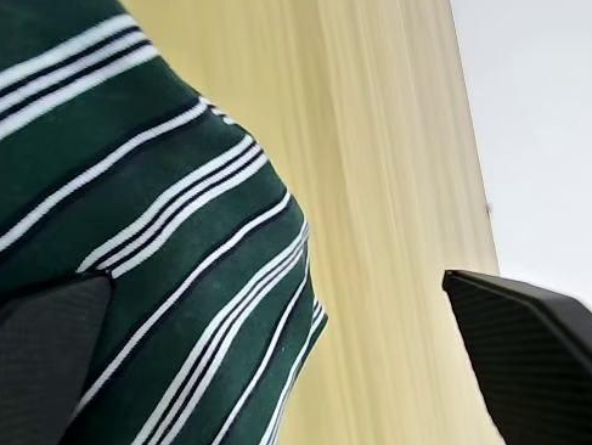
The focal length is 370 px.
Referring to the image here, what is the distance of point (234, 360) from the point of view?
0.122m

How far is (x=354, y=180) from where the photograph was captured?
0.229 m

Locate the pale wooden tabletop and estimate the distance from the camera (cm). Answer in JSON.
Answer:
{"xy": [378, 113], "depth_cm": 28.6}

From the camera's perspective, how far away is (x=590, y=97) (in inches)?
21.58

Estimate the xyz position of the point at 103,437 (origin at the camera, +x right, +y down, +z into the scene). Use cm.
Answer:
(-4.8, 5.3, 8.7)

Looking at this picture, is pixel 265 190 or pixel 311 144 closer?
pixel 265 190

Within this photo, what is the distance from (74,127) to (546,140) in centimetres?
65.3

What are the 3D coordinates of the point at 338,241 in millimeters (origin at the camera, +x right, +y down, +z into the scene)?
(23, 10, 201)

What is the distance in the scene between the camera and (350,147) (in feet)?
0.766

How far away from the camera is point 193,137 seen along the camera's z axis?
12.3cm

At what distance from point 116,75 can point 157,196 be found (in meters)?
0.034

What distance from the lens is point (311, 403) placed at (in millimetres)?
155

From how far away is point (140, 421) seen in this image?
0.094 metres

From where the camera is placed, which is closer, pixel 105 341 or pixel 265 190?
pixel 105 341

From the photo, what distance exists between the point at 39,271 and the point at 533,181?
0.658 meters

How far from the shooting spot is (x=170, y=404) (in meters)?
0.102

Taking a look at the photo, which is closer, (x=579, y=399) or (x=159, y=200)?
(x=579, y=399)

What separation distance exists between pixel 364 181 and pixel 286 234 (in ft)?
0.335
